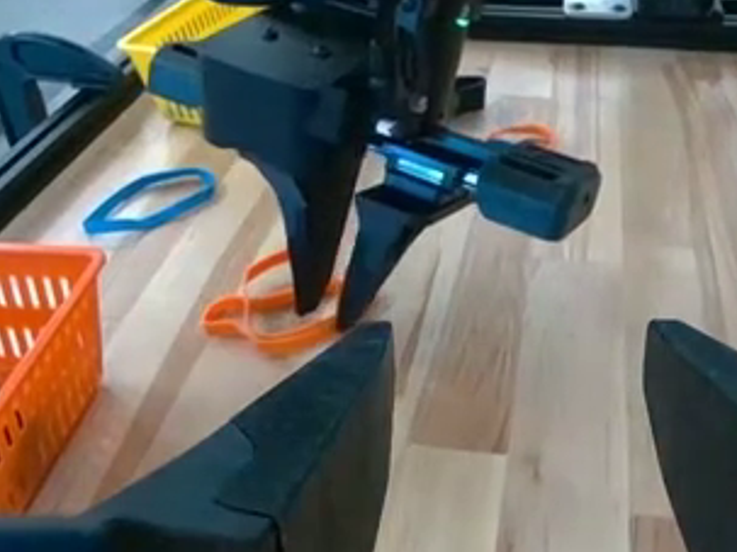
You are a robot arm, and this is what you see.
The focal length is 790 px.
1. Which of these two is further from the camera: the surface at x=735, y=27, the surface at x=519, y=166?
The surface at x=735, y=27
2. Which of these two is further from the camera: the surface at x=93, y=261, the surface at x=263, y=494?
The surface at x=93, y=261
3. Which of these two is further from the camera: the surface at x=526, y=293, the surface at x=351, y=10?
The surface at x=526, y=293
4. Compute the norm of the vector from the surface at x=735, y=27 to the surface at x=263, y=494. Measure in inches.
22.4 in
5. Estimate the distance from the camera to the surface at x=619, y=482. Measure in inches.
10.9 in
